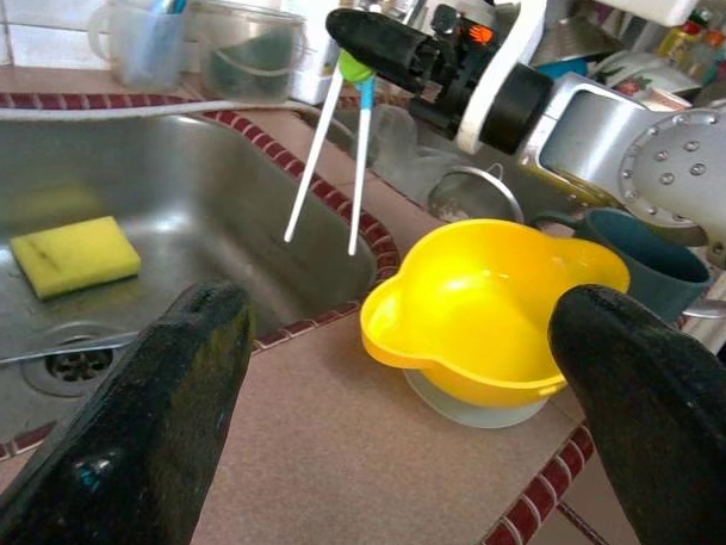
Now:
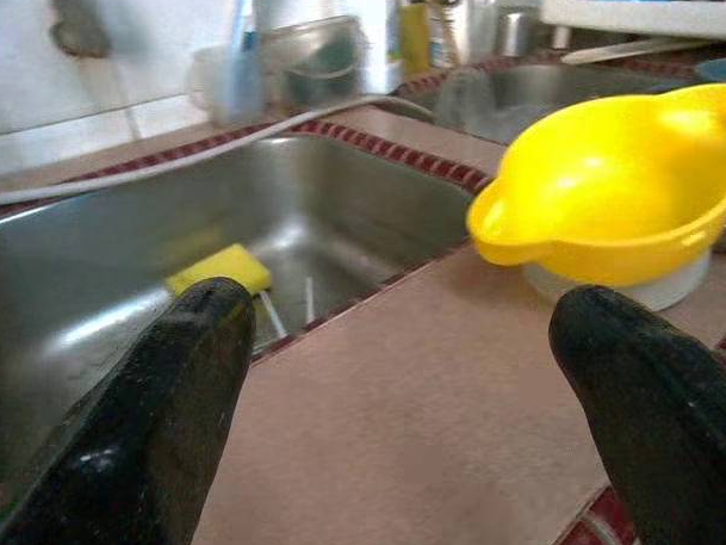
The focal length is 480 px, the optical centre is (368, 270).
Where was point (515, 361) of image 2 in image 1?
[370, 460]
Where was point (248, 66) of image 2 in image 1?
[170, 29]
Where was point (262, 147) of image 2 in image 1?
[166, 122]
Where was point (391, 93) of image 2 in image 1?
[317, 105]
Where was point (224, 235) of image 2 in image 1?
[99, 204]
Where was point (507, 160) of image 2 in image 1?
[410, 255]
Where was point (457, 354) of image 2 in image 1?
[318, 442]
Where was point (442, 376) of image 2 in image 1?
[299, 466]
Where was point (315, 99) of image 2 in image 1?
[237, 89]
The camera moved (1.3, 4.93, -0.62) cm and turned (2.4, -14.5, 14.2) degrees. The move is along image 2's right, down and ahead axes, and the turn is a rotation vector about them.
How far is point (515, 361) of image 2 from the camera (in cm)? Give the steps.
In image 1: (370, 460)
Lens distortion: small
Corrected for the turn = (370, 460) rotated by (-2.4, 14.5, -14.2) degrees = (547, 471)
Shift in y = 471 - 361 = 110 px
Pixels from centre = 471 - 270 = 201 px
Depth = (focal length × move down - pixels from centre × move ahead) / shift = (480 × 4.93 - 201 × (-0.62)) / 110 = (2366.4 - (-124.62)) / 110 = 2491.02 / 110 = 22.6 cm
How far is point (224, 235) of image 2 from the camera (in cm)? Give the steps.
In image 1: (99, 204)
Lens distortion: small
Corrected for the turn = (99, 204) rotated by (-2.4, 14.5, -14.2) degrees = (236, 277)
Shift in y = 277 - 235 = 42 px
Pixels from centre = 277 - 270 = 7 px
Depth = (focal length × move down - pixels from centre × move ahead) / shift = (480 × 4.93 - 7 × (-0.62)) / 42 = (2366.4 - (-4.34)) / 42 = 2370.74 / 42 = 56.4 cm
